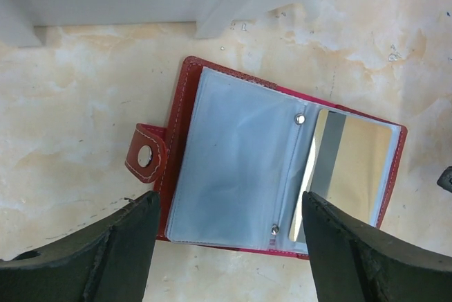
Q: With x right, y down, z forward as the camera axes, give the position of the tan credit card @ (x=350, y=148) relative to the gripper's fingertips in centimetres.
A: (7.8, -2.7, 4.3)
